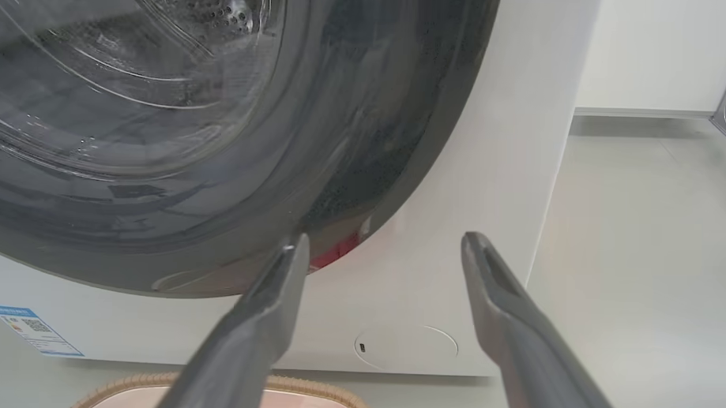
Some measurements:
Compare the depth of the surface at x=398, y=171 and the surface at x=185, y=141; which is closer to the camera?
a. the surface at x=185, y=141
b. the surface at x=398, y=171
Answer: b.
camera to the surface at x=355, y=37 longer than camera to the surface at x=363, y=323?
a. No
b. Yes
Answer: a.
For the log: distance between the surface at x=355, y=37 and the surface at x=185, y=141?
a. 14.8 cm
b. 24.7 cm
Answer: a.
